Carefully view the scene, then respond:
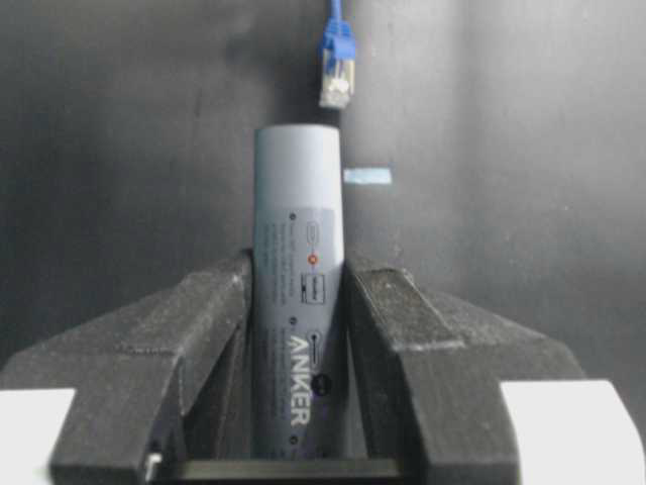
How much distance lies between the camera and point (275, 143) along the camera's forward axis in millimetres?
145

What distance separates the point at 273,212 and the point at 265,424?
45mm

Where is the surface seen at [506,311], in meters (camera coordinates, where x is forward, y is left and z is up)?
(0.229, -0.070, -0.026)

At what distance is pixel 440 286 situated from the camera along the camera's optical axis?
8.98 inches

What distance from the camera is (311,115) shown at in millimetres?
238

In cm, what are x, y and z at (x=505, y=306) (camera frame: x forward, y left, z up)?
(22.9, -6.9, -2.4)

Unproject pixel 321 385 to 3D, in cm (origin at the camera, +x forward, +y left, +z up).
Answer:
(13.2, -0.2, -3.0)

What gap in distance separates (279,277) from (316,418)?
3.0 cm

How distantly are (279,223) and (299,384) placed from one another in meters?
0.035

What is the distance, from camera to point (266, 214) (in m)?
0.143

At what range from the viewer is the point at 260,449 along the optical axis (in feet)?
0.435

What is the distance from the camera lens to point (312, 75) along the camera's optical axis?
0.789 ft

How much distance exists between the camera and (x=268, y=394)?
0.436 ft

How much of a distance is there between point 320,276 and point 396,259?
0.095 meters

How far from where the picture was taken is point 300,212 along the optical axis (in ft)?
0.460

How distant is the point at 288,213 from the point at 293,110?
105 mm

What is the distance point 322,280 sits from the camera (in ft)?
0.451
